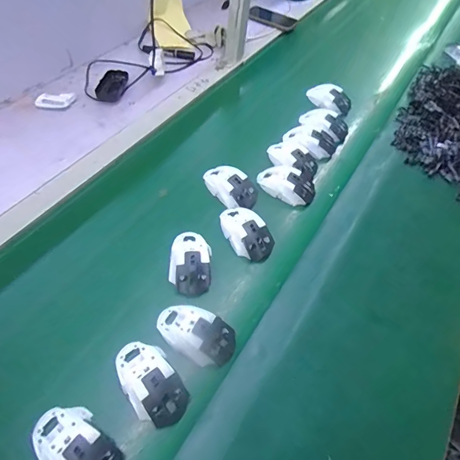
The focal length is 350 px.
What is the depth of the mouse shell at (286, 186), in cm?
68.4
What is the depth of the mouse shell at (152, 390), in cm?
46.6
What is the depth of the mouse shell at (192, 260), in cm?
57.5
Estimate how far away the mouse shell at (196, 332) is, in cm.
50.7
